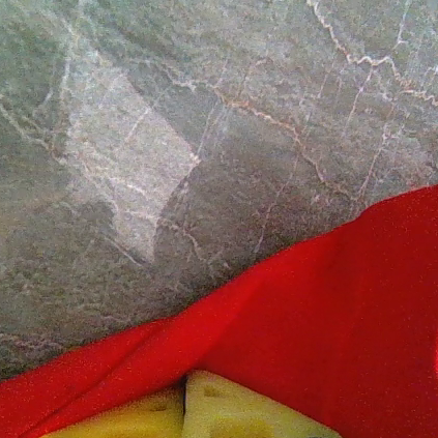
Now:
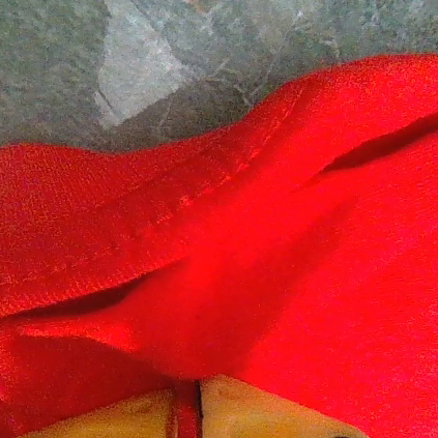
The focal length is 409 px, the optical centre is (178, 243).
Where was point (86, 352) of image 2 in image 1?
moved
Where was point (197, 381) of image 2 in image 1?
on the gripper
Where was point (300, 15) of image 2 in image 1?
out of view
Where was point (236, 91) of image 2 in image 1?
out of view
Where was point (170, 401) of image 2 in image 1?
on the gripper
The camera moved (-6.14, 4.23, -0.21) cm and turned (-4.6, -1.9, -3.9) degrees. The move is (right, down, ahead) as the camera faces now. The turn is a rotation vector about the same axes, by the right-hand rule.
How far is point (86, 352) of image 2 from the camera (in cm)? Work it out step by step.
Same point in image 1: it moved, so can't triangulate
Depth by eye ≈ 7.1 cm
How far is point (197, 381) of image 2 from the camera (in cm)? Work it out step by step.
Same point in image 1: it moves with the camera, so can't triangulate
Depth by eye ≈ 8.3 cm
